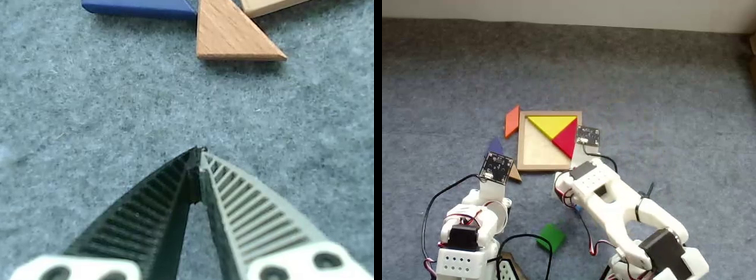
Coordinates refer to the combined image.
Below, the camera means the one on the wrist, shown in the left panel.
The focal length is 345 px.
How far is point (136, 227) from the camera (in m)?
0.091
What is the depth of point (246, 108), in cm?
13.5
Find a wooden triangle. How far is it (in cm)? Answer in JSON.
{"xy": [226, 31], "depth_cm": 13.0}
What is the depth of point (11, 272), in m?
0.143
